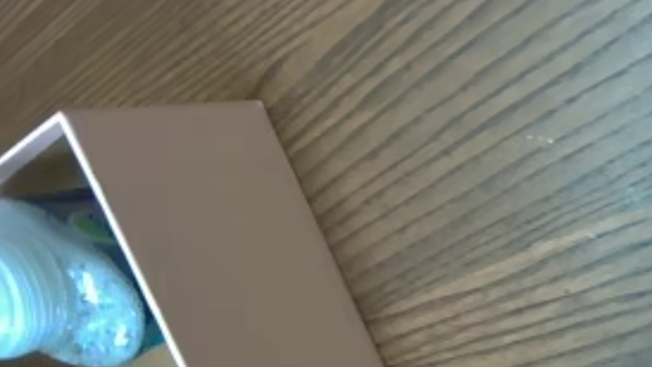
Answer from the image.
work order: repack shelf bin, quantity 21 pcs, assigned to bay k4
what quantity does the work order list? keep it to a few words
21 pcs

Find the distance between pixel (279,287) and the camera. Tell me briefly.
0.316 m, roughly.

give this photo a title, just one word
storage

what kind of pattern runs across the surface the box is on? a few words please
dark, streaky wood grain lines

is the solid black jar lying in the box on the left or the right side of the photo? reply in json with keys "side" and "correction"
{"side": "left", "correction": "the jar isn't solid black, it's a see-through pale bluish one"}

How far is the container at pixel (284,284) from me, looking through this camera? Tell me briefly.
Depth: 0.319 m.

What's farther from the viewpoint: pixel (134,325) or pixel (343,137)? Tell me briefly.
Farther: pixel (343,137)

